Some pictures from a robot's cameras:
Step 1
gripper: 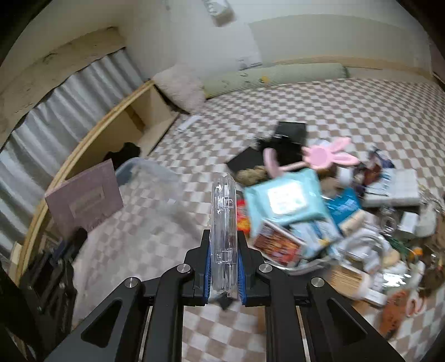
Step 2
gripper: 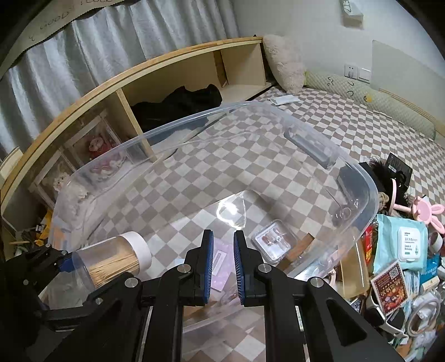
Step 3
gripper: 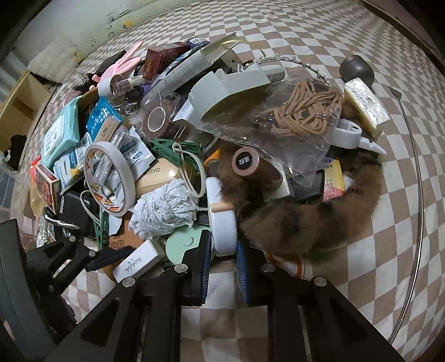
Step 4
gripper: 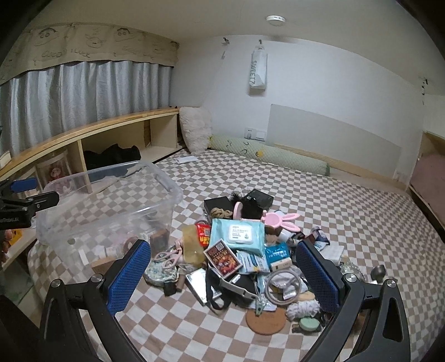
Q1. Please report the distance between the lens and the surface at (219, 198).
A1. 65.1 cm

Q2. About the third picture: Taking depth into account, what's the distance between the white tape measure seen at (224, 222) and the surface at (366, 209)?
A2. 10.5 cm

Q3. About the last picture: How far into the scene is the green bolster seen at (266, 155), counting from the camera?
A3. 109.9 cm

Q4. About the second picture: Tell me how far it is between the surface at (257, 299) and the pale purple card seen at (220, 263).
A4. 23.6 cm

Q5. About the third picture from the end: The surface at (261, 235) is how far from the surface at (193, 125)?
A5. 22.6 cm

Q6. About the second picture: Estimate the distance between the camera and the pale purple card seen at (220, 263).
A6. 28.5 cm

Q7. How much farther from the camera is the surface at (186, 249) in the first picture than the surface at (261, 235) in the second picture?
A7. 8.6 cm

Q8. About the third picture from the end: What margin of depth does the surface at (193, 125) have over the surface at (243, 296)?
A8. 17.7 cm

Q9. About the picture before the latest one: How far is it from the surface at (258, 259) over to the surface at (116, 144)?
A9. 16.5 cm

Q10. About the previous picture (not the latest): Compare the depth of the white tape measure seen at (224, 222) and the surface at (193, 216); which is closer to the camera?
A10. The white tape measure seen at (224, 222)

